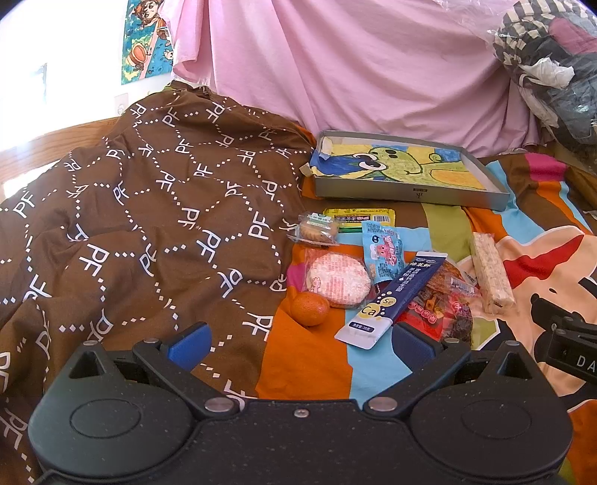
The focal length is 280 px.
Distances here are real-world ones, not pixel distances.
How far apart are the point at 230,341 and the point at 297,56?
60.8 centimetres

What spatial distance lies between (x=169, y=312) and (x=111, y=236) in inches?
4.44

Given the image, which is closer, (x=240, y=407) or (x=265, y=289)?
(x=240, y=407)

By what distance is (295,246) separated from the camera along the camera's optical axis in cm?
36.4

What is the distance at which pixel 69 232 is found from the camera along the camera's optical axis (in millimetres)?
216

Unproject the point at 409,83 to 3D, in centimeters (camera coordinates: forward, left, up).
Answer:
(51.7, -25.1, 40.2)

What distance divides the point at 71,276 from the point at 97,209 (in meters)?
0.109

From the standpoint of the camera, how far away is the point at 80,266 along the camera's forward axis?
0.615 ft

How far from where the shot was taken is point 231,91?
0.545 m

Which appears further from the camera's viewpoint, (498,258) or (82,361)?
(498,258)

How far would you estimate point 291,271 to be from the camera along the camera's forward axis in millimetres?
334

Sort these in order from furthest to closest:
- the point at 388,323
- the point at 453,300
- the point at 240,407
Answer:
the point at 453,300 → the point at 388,323 → the point at 240,407

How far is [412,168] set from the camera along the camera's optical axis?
51.5 centimetres

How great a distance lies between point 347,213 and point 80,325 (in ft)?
1.191

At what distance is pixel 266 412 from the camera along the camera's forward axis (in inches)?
2.26

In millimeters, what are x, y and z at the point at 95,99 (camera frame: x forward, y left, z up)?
(628, 687, 527)

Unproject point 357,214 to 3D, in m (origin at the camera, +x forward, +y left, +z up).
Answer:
(0.400, -0.082, 0.062)

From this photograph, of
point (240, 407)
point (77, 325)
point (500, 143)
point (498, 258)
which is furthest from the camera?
point (500, 143)

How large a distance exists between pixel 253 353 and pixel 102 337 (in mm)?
130

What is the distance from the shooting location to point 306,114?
0.561m

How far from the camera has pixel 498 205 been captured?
0.388 metres

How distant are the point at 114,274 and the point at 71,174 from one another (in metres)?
0.186

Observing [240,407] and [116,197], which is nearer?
[240,407]
